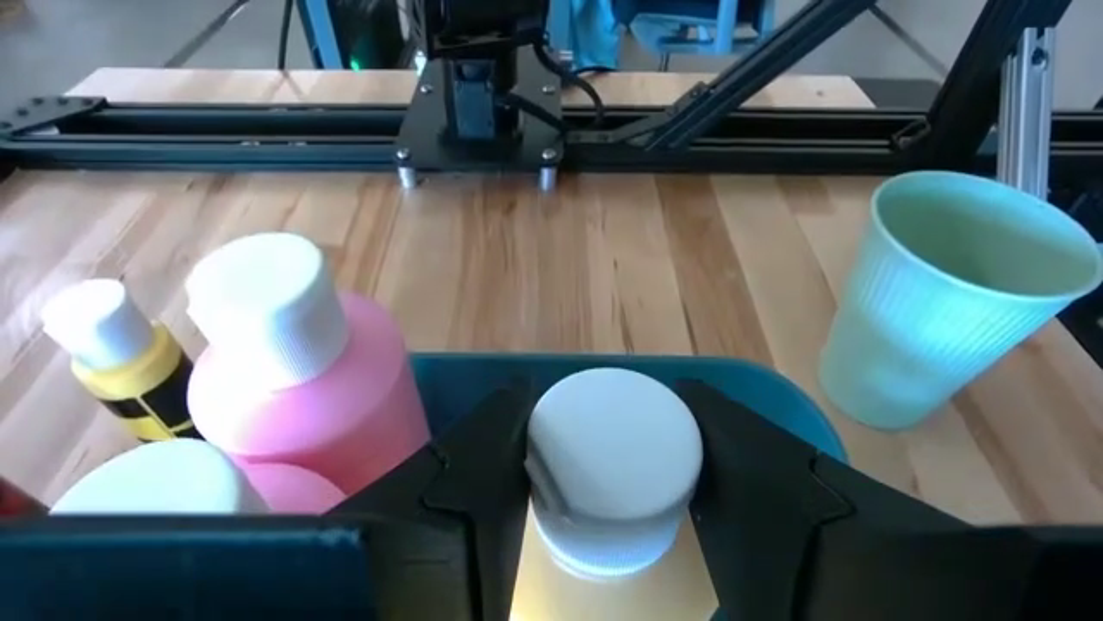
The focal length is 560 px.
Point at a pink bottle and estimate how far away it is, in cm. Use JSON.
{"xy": [304, 399], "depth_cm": 11.7}
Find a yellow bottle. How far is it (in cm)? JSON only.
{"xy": [131, 364], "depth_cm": 20.7}
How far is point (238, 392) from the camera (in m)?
0.116
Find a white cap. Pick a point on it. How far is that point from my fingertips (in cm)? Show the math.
Where the fingertips would meet: pixel (606, 412), depth ~ 11.0 cm
White cap: pixel (266, 311), depth ~ 10.5 cm
Ahead = object depth - fingertip depth = 10.5 - 11.0 = -0.5 cm
Right of the fingertips ~ -6.5 cm
Down from the fingertips ~ -2.0 cm
Straight-line distance = sqrt(ahead**2 + right**2 + down**2) = sqrt((-0.5)**2 + (-6.5)**2 + (-2.0)**2) = 6.8 cm
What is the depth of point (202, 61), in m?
2.572
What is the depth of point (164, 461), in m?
0.081
